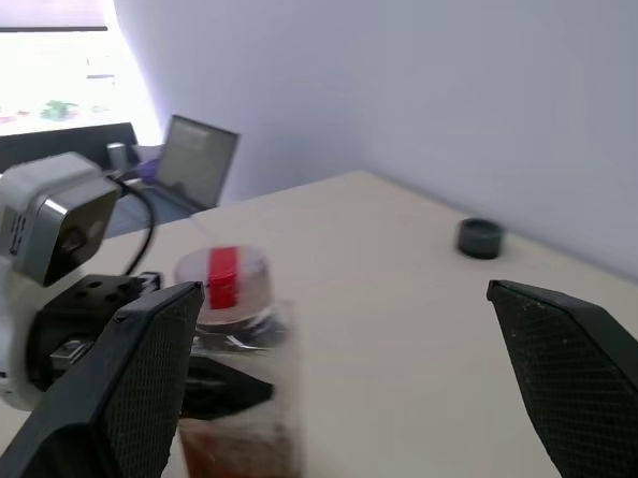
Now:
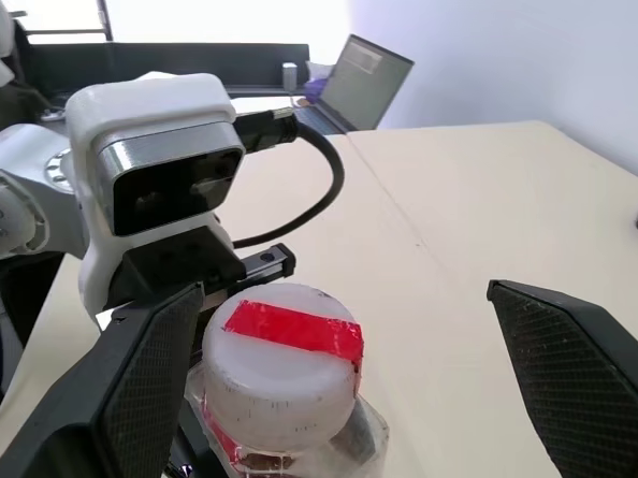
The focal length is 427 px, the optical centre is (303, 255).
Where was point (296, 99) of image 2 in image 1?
[132, 182]
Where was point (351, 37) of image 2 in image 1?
[174, 117]
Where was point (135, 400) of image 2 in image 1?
on the gripper
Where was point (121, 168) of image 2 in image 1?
moved
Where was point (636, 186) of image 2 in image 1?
[445, 213]
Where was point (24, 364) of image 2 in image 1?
out of view
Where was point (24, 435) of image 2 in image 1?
on the gripper
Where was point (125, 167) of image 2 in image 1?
moved
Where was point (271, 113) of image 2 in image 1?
moved
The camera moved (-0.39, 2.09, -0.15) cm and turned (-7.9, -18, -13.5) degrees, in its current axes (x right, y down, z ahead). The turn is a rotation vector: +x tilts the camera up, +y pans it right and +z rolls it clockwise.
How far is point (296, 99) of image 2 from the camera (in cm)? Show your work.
In image 1: (132, 182)
Lens distortion: small
Corrected for the turn = (132, 182) rotated by (7.9, 18, 13.5) degrees = (297, 105)
Parallax in y = 105 - 99 = 6 px, too small to triangulate
Depth ≈ 115.9 cm
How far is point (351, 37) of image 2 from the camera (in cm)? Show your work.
In image 1: (174, 117)
Lens distortion: small
Corrected for the turn = (174, 117) rotated by (7.9, 18, 13.5) degrees = (351, 43)
Parallax in y = 43 - 37 = 6 px, too small to triangulate
Depth ≈ 105.0 cm
